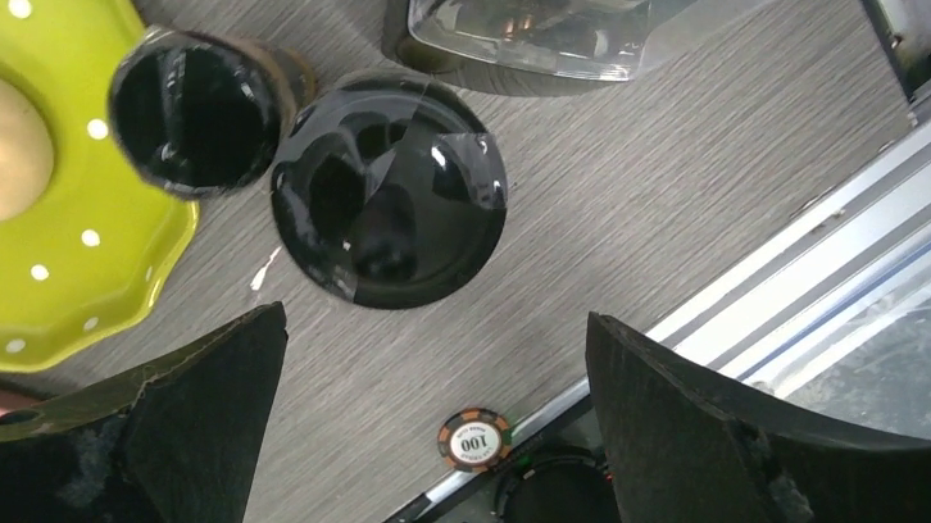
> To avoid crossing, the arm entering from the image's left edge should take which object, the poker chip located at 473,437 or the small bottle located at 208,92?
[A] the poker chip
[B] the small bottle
[B] the small bottle
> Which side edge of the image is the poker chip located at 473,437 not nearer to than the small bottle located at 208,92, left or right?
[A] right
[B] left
[B] left
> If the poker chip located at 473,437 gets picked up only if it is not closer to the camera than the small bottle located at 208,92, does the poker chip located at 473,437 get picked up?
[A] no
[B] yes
[B] yes
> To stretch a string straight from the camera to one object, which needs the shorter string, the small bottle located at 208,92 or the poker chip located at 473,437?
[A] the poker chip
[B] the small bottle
[B] the small bottle
